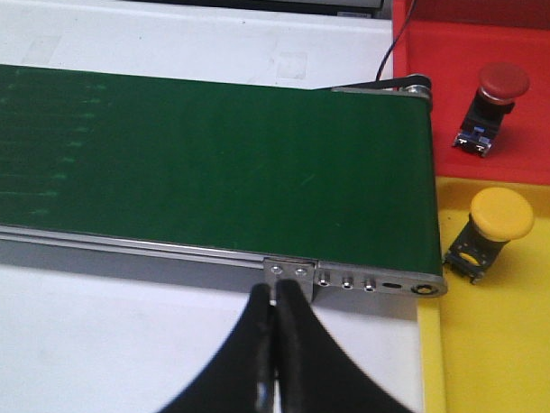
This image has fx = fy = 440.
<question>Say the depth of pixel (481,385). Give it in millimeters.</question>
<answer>I'd estimate 305 millimeters.</answer>
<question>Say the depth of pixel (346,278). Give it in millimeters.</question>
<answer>I'd estimate 280 millimeters.</answer>
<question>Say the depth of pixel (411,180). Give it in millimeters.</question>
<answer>I'd estimate 308 millimeters.</answer>
